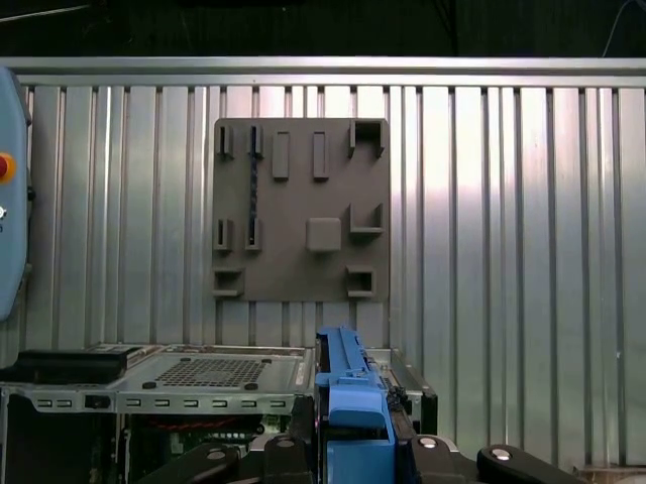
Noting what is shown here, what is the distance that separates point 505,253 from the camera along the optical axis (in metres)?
0.470

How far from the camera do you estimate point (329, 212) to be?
1.517ft

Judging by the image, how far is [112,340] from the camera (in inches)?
18.42

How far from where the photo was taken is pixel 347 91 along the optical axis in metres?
0.478

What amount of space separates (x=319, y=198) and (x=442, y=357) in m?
0.235

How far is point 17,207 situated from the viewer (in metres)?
0.435

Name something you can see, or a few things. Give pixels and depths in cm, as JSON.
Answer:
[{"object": "blue rail", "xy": [347, 398], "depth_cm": 12.9}]

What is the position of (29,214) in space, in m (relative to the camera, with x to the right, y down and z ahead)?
(-0.345, -0.038, 0.464)

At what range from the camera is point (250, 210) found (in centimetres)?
45.1

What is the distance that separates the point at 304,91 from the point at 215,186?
156 mm

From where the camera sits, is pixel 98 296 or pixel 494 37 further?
pixel 494 37

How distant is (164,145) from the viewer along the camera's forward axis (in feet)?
1.565

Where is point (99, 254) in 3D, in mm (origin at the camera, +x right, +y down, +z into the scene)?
(-266, 10, 473)

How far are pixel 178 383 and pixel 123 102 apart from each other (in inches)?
13.72

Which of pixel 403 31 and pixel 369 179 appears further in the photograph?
pixel 403 31

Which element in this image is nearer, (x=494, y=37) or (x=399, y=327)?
(x=399, y=327)

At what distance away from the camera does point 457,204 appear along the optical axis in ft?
1.551

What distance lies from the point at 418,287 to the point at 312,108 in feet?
0.813
